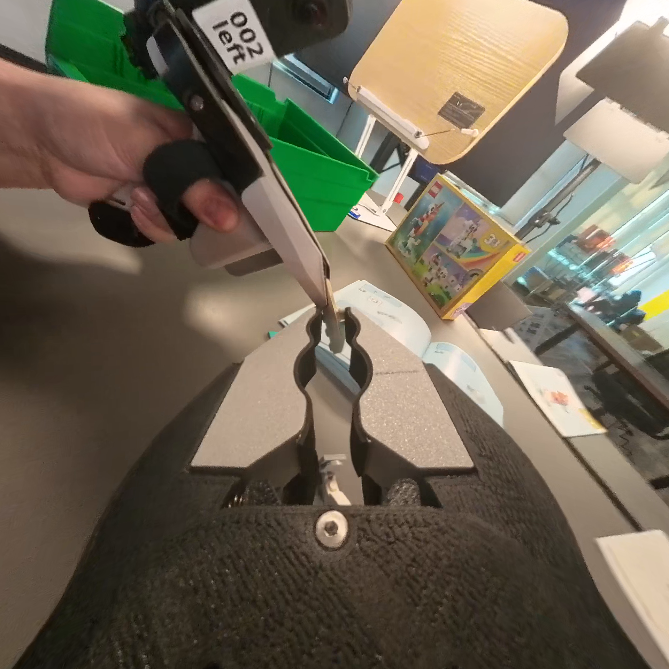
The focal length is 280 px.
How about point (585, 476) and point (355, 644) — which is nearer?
point (355, 644)

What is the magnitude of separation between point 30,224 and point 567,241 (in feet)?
20.634

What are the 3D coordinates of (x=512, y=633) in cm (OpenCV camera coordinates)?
(2.5, 4.2, 3.9)

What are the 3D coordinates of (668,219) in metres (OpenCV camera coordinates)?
(5.328, -1.831, 4.477)

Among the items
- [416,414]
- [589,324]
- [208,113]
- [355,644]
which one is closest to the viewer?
[355,644]

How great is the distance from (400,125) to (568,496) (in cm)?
59.6

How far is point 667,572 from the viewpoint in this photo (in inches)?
11.63

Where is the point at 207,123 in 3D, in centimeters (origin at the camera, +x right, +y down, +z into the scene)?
(-5.3, -8.9, 11.8)

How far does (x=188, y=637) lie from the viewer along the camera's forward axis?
3.9 centimetres

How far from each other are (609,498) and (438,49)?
73.8 cm

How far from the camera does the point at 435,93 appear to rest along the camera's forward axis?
0.491 meters

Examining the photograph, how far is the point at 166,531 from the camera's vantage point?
5.4cm

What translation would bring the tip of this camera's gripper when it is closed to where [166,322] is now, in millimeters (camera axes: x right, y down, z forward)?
(-115, 5, 39)

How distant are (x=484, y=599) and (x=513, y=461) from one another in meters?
0.031

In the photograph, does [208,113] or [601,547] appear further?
[601,547]

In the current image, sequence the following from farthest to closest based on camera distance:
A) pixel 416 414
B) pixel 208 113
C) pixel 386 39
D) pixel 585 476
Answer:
pixel 386 39, pixel 585 476, pixel 208 113, pixel 416 414

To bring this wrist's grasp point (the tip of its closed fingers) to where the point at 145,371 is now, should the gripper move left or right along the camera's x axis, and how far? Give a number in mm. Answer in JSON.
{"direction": "left", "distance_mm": 111}

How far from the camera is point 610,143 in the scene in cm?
55.9

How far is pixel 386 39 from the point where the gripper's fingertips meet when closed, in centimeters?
70.5

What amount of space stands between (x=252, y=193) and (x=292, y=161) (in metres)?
0.198

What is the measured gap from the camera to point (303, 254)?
0.136 m

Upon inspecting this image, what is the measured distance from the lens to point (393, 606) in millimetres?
42

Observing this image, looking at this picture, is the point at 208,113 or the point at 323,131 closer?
the point at 208,113

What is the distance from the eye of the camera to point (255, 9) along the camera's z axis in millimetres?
147

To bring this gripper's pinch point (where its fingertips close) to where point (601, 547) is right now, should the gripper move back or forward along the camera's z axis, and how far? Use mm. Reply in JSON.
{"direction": "forward", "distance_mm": 115}

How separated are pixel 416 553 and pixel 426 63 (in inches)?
27.99

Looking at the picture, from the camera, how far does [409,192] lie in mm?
3073
